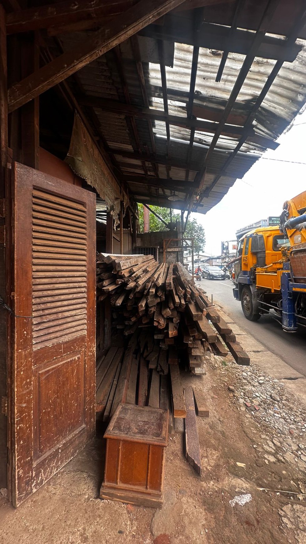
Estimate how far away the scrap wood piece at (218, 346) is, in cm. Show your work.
Opposite edges: (214, 341), (225, 357)
Physical span: about 22.5 cm
Apparent span = sqrt((225 - 214)^2 + (357 - 341)^2) = 19 px
Focal length: about 210 px
Distance = focal length * physical span / apparent span = 210 * 22.5 / 19 = 248.7 cm
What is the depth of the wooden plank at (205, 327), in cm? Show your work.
Opposite edges: (199, 320), (213, 342)
Physical span: about 30.0 cm
Apparent span = sqrt((213 - 199)^2 + (342 - 320)^2) = 26 px
Distance = focal length * physical span / apparent span = 210 * 30.0 / 26 = 242.3 cm
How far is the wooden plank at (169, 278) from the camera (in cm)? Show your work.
Opposite edges: (170, 264), (170, 290)
Physical span: about 33.9 cm
Apparent span = 290 - 264 = 26 px
Distance = focal length * physical span / apparent span = 210 * 33.9 / 26 = 273.8 cm
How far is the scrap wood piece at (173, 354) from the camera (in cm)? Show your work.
Opposite edges: (173, 346), (173, 364)
Physical span: about 29.6 cm
Apparent span = 364 - 346 = 18 px
Distance = focal length * physical span / apparent span = 210 * 29.6 / 18 = 345.3 cm
